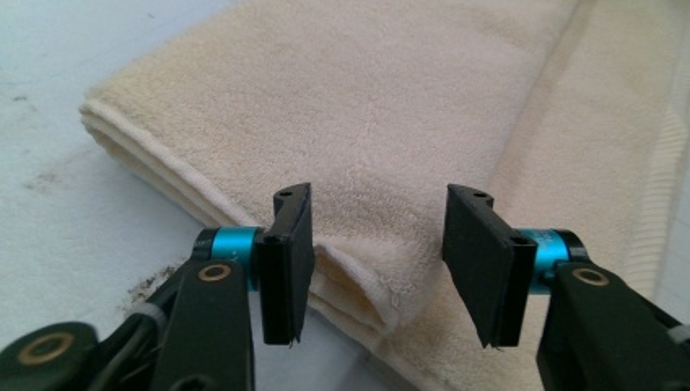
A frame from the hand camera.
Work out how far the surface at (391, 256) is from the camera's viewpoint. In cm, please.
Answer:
Looks like 10.1 cm.
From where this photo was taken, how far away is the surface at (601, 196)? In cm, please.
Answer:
Estimated at 16.9 cm.
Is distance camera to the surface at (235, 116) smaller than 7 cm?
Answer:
no
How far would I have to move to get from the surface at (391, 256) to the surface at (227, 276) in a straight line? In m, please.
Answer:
0.049 m
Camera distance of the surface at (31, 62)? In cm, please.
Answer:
The surface at (31, 62) sits about 17.9 cm away.
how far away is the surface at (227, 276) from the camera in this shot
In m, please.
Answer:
About 0.067 m.
